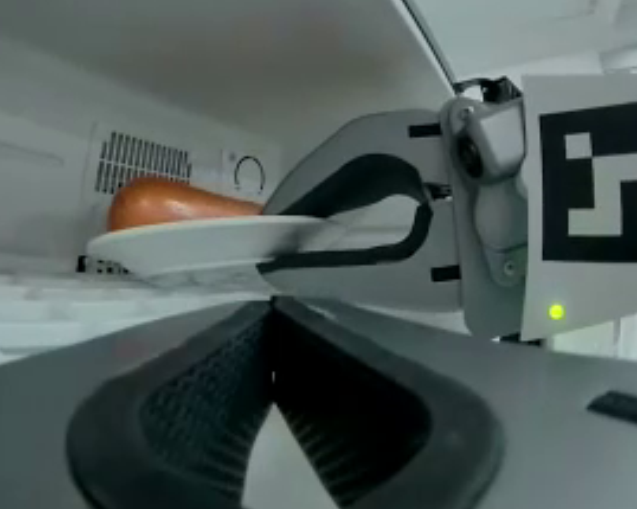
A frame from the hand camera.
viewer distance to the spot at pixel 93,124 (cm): 21.4
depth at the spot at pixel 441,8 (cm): 239.7
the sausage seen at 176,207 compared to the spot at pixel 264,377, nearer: spot at pixel 264,377
